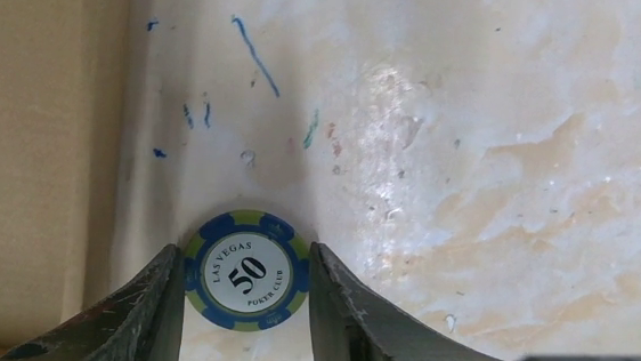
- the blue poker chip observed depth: 5.8 inches.
